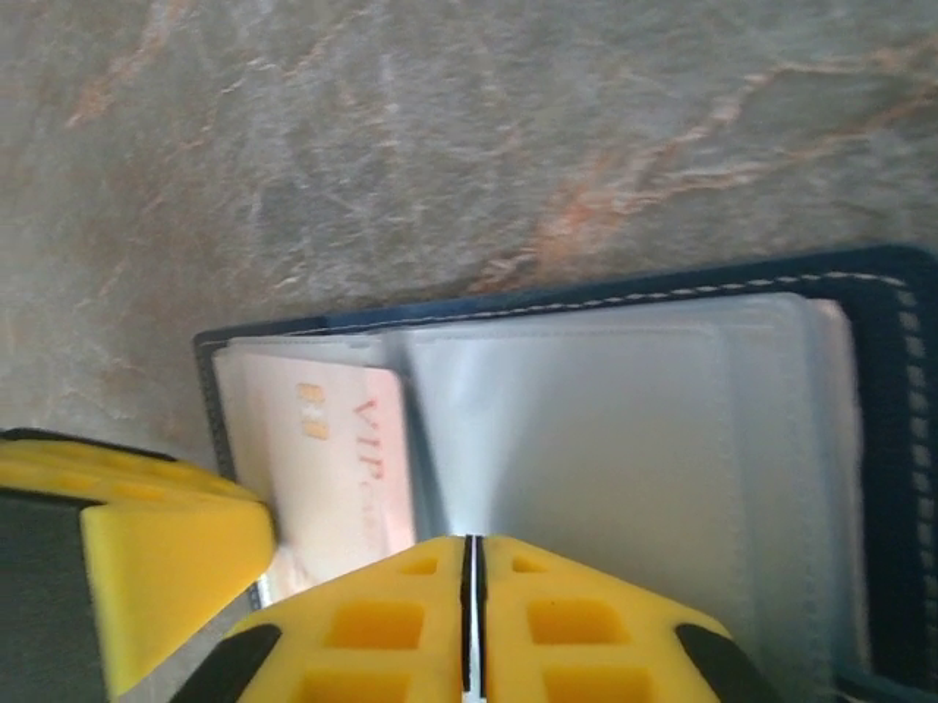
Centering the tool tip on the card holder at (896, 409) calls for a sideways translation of 0.047 metres to the right.
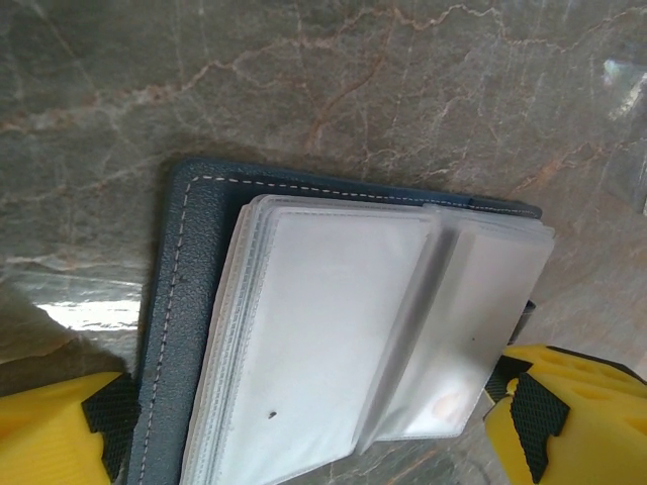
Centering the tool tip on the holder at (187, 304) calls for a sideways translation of 0.031 metres to the left.
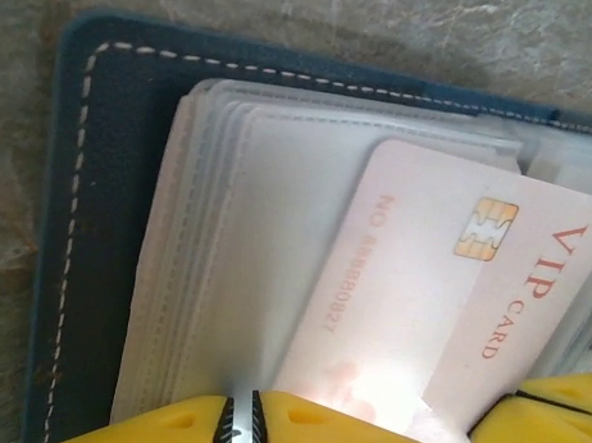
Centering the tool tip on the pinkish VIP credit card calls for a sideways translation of 0.038 metres to the right.
